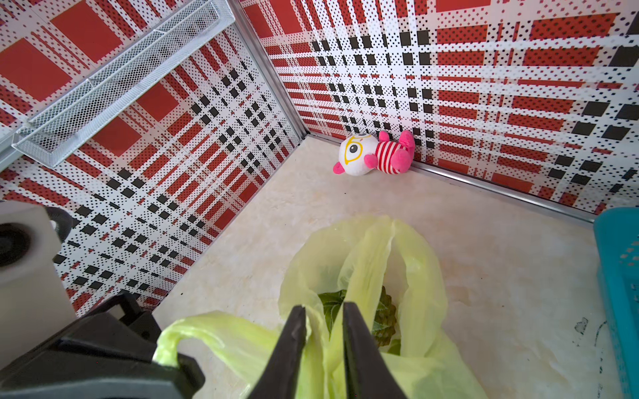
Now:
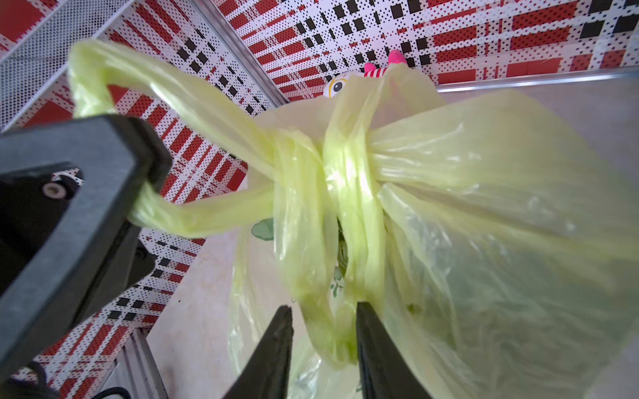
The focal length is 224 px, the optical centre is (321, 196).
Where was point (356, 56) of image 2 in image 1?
[374, 122]
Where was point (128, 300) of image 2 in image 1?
[136, 282]
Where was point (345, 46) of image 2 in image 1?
[367, 112]
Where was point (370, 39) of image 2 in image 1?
[389, 115]
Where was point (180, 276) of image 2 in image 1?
[184, 269]
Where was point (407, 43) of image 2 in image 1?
[418, 129]
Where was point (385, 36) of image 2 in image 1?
[401, 118]
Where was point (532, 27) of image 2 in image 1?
[514, 155]
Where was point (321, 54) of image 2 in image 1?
[345, 110]
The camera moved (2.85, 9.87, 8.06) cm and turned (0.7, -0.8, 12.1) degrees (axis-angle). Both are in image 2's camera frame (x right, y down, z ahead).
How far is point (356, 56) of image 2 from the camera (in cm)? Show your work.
Match in image 1: (374, 122)
Lens distortion: small, but non-square pixels can throw off triangulation
Depth by eye ~ 52.0 cm
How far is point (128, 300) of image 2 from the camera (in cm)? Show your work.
Match in image 1: (136, 282)
Lens distortion: small, but non-square pixels can throw off triangulation
Depth by eye ~ 56.9 cm
